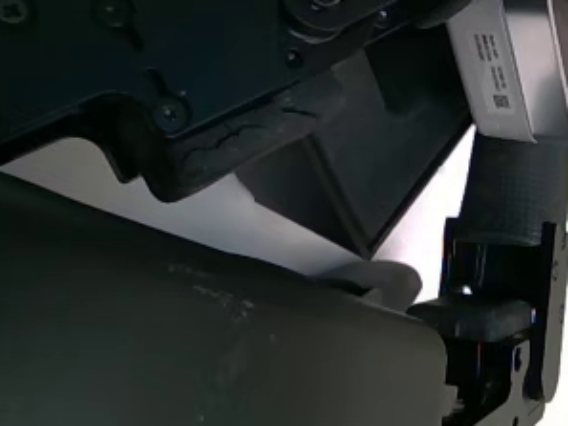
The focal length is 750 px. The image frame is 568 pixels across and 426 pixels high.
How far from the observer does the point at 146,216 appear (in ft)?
0.536

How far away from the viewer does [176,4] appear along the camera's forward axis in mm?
81

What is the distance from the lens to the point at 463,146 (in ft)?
0.832

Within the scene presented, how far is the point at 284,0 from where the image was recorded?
8.5cm

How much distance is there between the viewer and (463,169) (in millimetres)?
261

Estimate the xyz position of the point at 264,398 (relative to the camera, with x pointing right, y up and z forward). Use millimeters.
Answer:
(-2, -18, 77)

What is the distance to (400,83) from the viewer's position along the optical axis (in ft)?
0.491

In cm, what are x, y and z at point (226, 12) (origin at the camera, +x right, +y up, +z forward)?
(-0.6, 2.2, 8.4)

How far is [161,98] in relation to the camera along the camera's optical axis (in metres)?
0.081

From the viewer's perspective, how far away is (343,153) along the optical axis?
145 millimetres

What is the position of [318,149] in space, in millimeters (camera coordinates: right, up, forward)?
(7, 12, 140)

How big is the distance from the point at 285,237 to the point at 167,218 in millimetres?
40

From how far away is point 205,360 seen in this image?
2.80 inches
